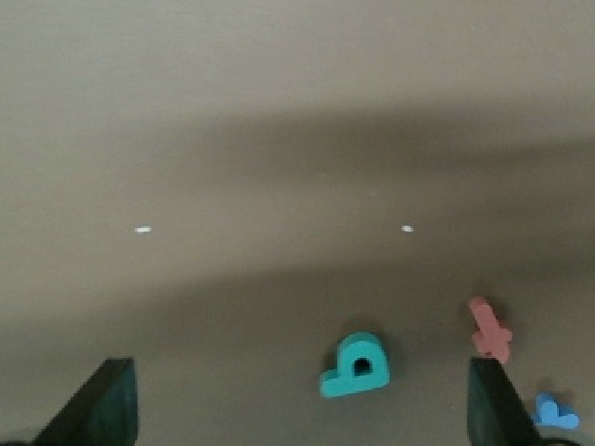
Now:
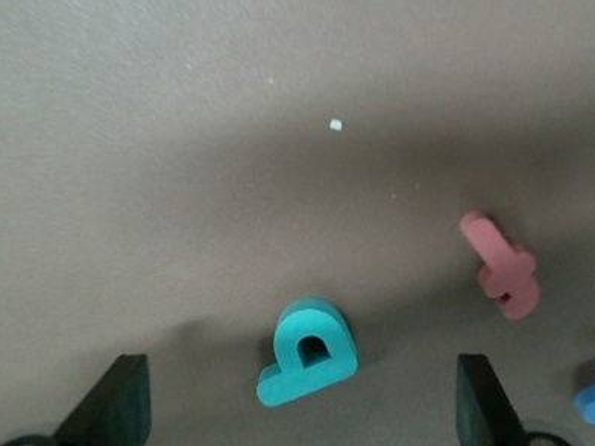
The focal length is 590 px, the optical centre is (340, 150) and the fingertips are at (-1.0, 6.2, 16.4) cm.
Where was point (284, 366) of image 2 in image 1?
[341, 373]
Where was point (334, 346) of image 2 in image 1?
[376, 366]
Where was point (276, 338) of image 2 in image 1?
[339, 355]
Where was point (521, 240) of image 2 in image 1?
[505, 320]
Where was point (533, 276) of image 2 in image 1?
[508, 344]
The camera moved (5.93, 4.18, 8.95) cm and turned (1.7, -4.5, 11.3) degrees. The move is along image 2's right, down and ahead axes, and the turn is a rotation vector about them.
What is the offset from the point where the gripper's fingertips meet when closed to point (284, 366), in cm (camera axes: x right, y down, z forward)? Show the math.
In image 1: (341, 373)
Lens distortion: small
Corrected for the turn = (341, 373) rotated by (-1.7, 4.5, -11.3) degrees = (434, 385)
Shift in x = 434 − 284 = 150 px
Pixels from centre = 434 − 340 = 94 px
Depth = (focal length × move right − pixels from centre × move ahead) ÷ shift = (590 × 5.93 − 94 × 8.95) ÷ 150 = (3498.7 − 841.3) ÷ 150 = 2657.4 ÷ 150 = 17.7 cm
Right of the camera = (x − centre x) × depth ÷ focal length = (284 − 340) × 17.7 ÷ 590 = -1.7 cm
Down from the camera = (y − centre y) × depth ÷ focal length = (366 − 150) × 17.7 ÷ 590 = 6.5 cm
Offset = (right, down, depth) − fingertips = (-1.7, 6.5, 17.7) − (-1.0, 6.2, 16.4) = (-0.7, 0.3, 1.3) cm
If I closed now, would that point be between the fingertips? maybe
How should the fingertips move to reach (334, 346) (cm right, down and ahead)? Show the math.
In image 1: (376, 366)
Lens distortion: small
Corrected for the turn = (376, 366) rotated by (-1.7, 4.5, -11.3) degrees = (468, 372)
Shift in x = 468 − 334 = 134 px
Pixels from centre = 468 − 340 = 128 px
Depth = (focal length × move right − pixels from centre × move ahead) ÷ shift = (590 × 5.93 − 128 × 8.95) ÷ 134 = (3498.7 − 1145.6) ÷ 134 = 2353.1 ÷ 134 = 17.6 cm
Right of the camera = (x − centre x) × depth ÷ focal length = (334 − 340) × 17.6 ÷ 590 = -0.2 cm
Down from the camera = (y − centre y) × depth ÷ focal length = (346 − 150) × 17.6 ÷ 590 = 5.8 cm
Offset = (right, down, depth) − fingertips = (-0.2, 5.8, 17.6) − (-1.0, 6.2, 16.4) = (0.8, -0.4, 1.2) cm
If I closed now, would that point be between the fingertips? maybe
